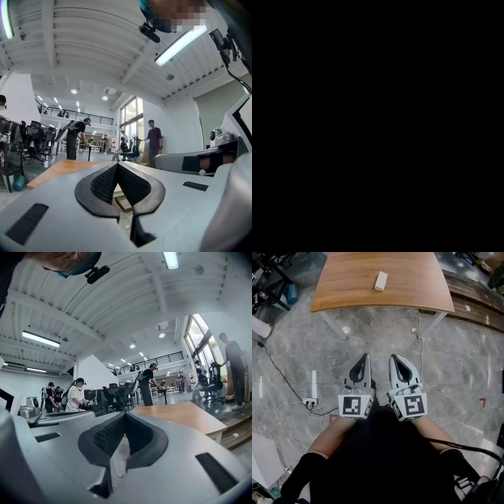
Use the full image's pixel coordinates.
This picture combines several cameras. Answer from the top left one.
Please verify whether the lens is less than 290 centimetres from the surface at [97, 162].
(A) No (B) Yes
B
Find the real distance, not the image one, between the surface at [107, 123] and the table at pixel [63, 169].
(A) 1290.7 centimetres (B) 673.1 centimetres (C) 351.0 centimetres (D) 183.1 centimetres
B
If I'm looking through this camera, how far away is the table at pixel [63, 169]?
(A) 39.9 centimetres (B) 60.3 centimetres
B
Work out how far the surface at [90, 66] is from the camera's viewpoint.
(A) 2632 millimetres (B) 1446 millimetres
B
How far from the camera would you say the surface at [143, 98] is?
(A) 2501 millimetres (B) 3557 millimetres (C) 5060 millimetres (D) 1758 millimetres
A
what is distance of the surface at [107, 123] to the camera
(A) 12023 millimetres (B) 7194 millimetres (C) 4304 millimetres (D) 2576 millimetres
B
